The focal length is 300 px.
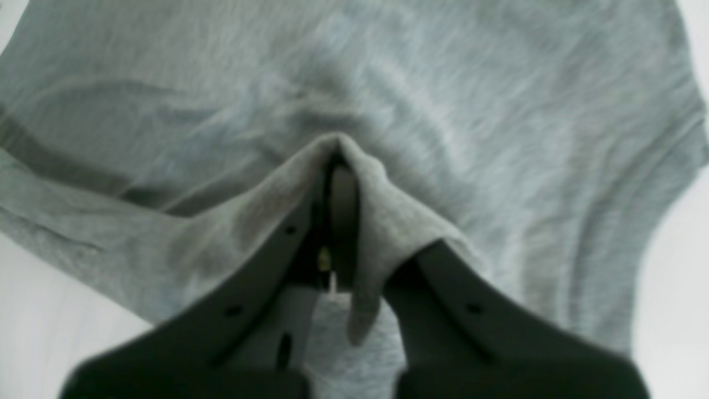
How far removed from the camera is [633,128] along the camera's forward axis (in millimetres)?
169

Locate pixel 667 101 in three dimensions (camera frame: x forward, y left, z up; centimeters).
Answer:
(16.6, -17.4, 5.5)

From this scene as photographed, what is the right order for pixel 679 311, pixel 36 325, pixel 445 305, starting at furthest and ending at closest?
pixel 36 325 > pixel 679 311 > pixel 445 305

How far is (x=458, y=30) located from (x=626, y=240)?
0.519 feet

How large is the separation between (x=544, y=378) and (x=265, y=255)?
0.059m

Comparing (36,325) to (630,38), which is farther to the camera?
(36,325)

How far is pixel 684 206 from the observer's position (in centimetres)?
15.6

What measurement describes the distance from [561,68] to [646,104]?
1.95 inches

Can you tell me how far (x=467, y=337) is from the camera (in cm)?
5.3

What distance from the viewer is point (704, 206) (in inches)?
6.06

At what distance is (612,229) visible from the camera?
0.162 metres

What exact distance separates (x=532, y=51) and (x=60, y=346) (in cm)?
40.3

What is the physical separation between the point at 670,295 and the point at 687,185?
5.8cm

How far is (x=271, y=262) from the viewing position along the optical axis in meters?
0.072

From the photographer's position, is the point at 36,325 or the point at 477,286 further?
the point at 36,325

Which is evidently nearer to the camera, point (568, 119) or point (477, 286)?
point (477, 286)

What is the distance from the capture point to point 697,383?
0.139 meters

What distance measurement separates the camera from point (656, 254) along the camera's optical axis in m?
0.156

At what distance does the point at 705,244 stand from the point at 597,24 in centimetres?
13.4

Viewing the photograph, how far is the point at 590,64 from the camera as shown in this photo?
179 mm

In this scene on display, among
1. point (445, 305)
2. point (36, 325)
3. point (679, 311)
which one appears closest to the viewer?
point (445, 305)

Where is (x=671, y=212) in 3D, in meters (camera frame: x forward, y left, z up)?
(0.157, -0.166, -0.007)

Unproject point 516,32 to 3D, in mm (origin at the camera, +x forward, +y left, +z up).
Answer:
(189, -101, 105)
